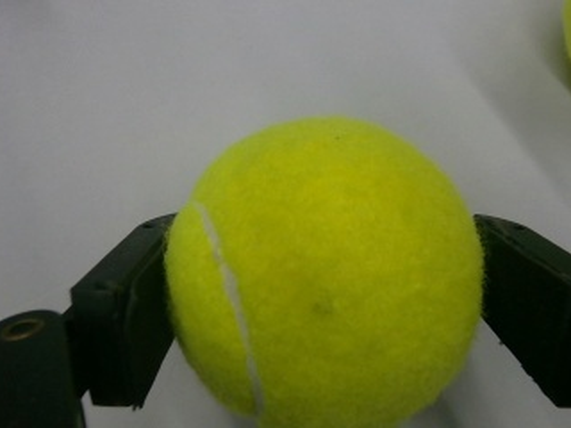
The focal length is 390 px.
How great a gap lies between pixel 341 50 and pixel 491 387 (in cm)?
12.3

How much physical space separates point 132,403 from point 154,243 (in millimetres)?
28

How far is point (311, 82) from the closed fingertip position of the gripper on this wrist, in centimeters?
6.3

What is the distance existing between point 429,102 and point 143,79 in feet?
0.350

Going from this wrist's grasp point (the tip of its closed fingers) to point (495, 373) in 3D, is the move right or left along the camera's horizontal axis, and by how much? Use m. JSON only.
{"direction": "right", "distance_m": 0.048}

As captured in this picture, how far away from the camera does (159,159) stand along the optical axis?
138 millimetres

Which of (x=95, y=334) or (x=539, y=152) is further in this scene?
(x=539, y=152)

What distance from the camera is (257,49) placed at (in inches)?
5.87

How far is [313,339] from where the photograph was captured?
49 mm

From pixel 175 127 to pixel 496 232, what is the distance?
110mm

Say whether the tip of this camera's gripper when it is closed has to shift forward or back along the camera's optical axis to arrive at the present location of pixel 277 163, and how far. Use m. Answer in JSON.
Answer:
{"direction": "back", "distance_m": 0.056}

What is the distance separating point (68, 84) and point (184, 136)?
54 mm

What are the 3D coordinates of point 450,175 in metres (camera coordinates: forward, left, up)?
(0.127, -0.055, 0.013)

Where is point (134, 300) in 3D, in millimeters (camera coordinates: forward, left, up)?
(64, 25, -14)

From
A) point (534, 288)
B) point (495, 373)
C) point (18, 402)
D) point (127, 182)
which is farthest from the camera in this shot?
point (127, 182)

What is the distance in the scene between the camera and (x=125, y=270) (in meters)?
0.066

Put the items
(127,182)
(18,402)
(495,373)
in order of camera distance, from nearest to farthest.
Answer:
(18,402)
(495,373)
(127,182)

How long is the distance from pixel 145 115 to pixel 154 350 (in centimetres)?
9.9

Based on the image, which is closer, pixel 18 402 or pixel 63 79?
pixel 18 402

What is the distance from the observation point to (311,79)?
0.143 meters

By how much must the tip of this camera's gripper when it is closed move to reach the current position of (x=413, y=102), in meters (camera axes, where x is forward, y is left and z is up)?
(0.024, -0.034, 0.046)

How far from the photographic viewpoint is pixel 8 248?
0.432ft

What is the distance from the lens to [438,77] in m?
0.139

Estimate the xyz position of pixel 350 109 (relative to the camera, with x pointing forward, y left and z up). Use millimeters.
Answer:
(138, -23, 37)

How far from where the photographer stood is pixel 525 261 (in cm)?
7.2

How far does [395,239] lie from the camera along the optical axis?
0.051 metres

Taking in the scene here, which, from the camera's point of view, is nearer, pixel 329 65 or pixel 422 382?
pixel 422 382
